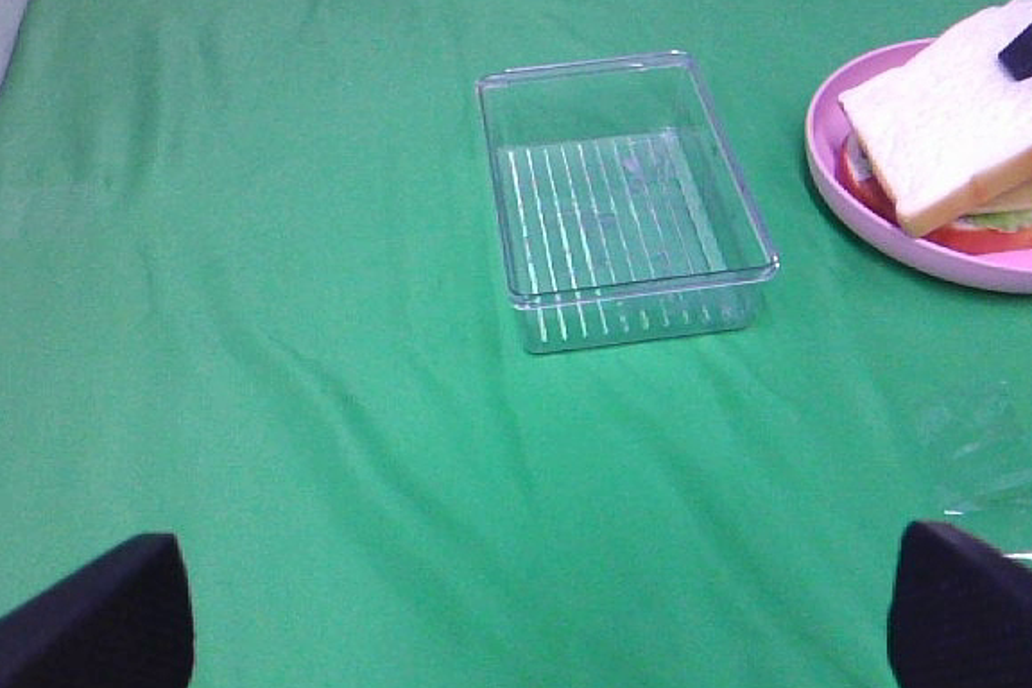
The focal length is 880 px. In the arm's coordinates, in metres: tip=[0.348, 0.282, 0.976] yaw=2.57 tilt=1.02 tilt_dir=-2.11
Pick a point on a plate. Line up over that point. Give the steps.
Plate: at (1018, 271)
Spot straight below the gripper: below the image
Offset right in the image ≈ 0.236 m
Offset up in the image ≈ 0.255 m
Image right, in the arm's axes = (cos(yaw), sin(yaw)) = (cos(2.57), sin(2.57)) = (-0.841, 0.541)
Image up, in the arm's axes = (-sin(yaw), cos(yaw)) = (-0.541, -0.841)
Move = offset right × image right + offset up × image up = 0.236 × (-0.841, 0.541) + 0.255 × (-0.541, -0.841) = (-0.336, -0.087) m
Goal = tip + move = (0.348, 0.282) + (-0.336, -0.087) = (0.012, 0.195) m
Length of the move = √((-0.336)² + (-0.087)²) = 0.347 m
Already lined up (within 0.02 m)? 0.347 ≥ 0.02, so no
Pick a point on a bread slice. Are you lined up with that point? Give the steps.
Bread slice: at (950, 131)
Spot straight below the gripper: below the image
Offset right in the image ≈ 0.212 m
Offset up in the image ≈ 0.328 m
Image right, in the arm's axes = (cos(yaw), sin(yaw)) = (cos(2.57), sin(2.57)) = (-0.841, 0.541)
Image up, in the arm's axes = (-sin(yaw), cos(yaw)) = (-0.541, -0.841)
Move = offset right × image right + offset up × image up = 0.212 × (-0.841, 0.541) + 0.328 × (-0.541, -0.841) = (-0.356, -0.161) m
Goal = tip + move = (0.348, 0.282) + (-0.356, -0.161) = (-0.008, 0.121) m
Length of the move = √((-0.356)² + (-0.161)²) = 0.391 m
Lined up (within 0.02 m)? 0.391 ≥ 0.02, so no
